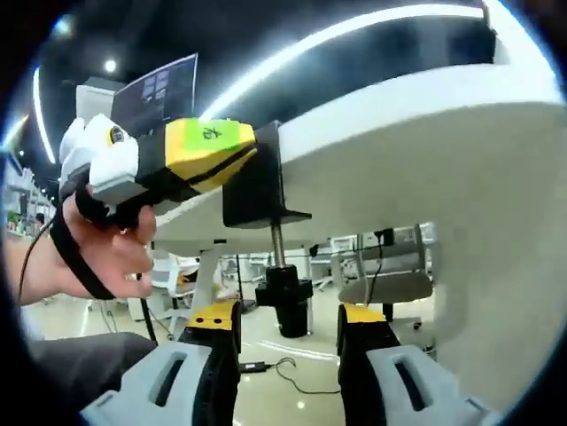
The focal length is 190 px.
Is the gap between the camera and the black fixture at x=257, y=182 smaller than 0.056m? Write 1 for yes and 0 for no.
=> 0
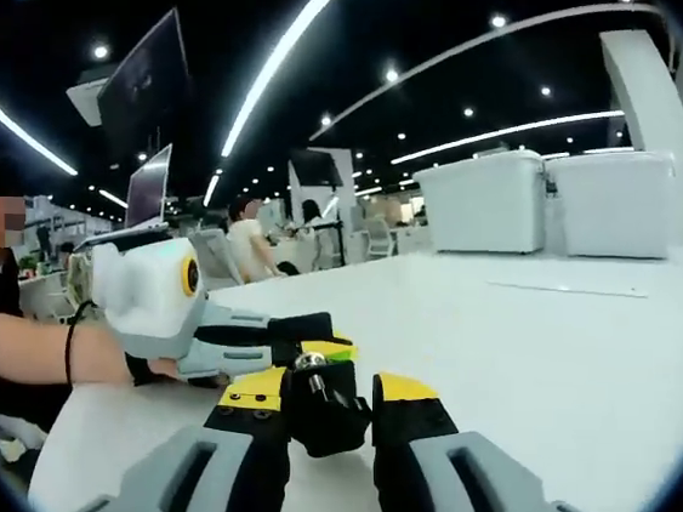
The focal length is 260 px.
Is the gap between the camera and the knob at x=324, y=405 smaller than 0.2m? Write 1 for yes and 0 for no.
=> 1
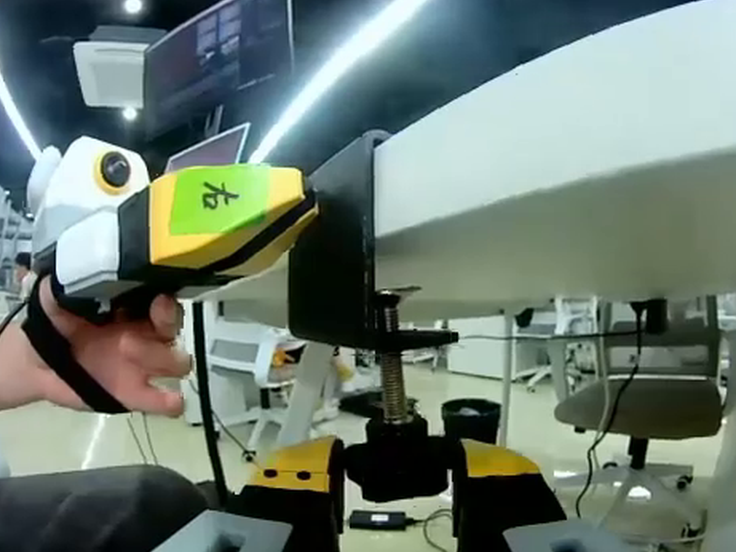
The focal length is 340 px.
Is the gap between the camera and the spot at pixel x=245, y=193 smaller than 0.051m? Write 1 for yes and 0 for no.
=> 0
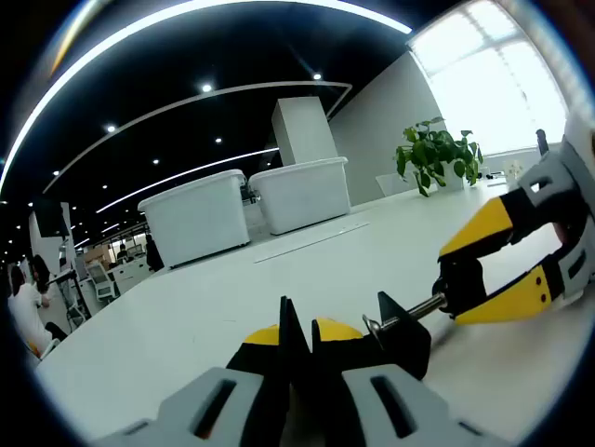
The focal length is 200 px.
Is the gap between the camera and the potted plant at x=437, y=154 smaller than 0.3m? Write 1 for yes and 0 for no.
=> 0
